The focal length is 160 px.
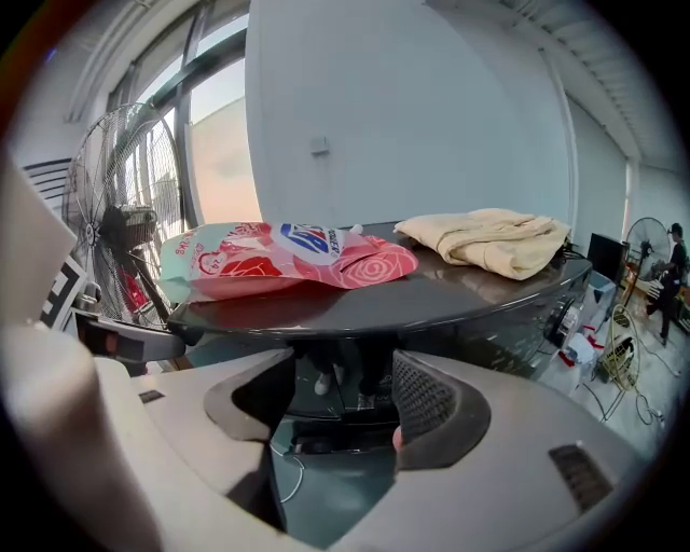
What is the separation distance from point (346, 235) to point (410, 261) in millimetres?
102

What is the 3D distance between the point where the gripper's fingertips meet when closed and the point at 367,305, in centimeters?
4.0

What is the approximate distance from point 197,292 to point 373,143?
0.853 meters

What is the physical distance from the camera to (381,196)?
0.736m

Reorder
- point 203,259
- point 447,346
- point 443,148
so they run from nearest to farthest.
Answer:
point 447,346 → point 203,259 → point 443,148

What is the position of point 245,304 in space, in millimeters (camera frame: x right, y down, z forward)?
(-96, 30, 142)

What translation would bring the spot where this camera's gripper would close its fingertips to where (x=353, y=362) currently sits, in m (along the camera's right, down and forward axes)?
(0.013, 0.010, 0.000)

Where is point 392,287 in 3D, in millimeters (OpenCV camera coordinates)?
(42, 12, 138)

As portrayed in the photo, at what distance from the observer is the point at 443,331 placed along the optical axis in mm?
95

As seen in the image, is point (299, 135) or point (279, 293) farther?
point (299, 135)

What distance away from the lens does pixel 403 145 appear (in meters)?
0.628

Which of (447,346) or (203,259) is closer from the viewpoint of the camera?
(447,346)

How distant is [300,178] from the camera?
2.368ft

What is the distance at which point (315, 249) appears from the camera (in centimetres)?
17.4

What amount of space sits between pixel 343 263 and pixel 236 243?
0.123 m

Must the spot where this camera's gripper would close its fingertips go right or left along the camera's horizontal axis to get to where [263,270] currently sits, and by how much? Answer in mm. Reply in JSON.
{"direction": "left", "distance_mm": 63}

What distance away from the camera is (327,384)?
11.7 centimetres

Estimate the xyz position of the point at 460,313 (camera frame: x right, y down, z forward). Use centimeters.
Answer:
(7.9, 2.7, 9.5)

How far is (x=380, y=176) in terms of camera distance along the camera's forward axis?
698mm

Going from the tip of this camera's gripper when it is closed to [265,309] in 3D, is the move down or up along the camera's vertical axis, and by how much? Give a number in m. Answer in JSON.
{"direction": "up", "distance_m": 0.022}

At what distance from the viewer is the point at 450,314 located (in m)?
0.096

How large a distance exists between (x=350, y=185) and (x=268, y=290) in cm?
73.3

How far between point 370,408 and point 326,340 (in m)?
0.103

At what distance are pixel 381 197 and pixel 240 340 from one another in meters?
0.797

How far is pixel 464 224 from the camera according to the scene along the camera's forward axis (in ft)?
0.580

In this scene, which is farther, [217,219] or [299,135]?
[217,219]

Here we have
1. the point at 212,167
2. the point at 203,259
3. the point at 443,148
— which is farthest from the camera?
the point at 212,167
